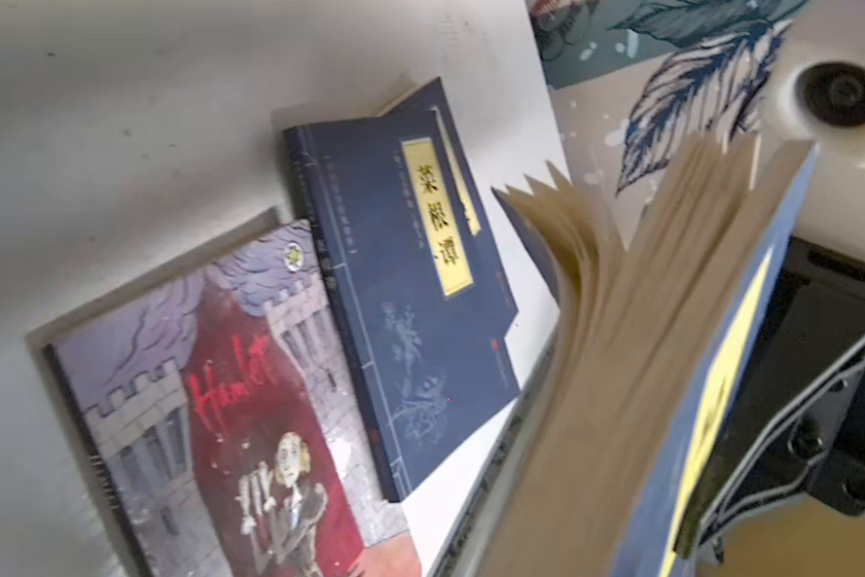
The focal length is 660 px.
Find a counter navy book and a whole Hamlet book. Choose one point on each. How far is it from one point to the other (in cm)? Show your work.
Counter navy book: pixel (412, 272), depth ≈ 38.4 cm
Whole Hamlet book: pixel (203, 382), depth ≈ 25.7 cm
Gap in the image plane ≈ 8.1 cm
Depth gap = 38.4 - 25.7 = 12.7 cm
Straight-line distance = sqrt(gap in the image plane^2 + depth gap^2) = sqrt(8.1^2 + 12.7^2) = 15.1 cm
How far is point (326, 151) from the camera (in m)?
0.340
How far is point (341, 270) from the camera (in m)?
0.332
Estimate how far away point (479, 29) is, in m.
0.601
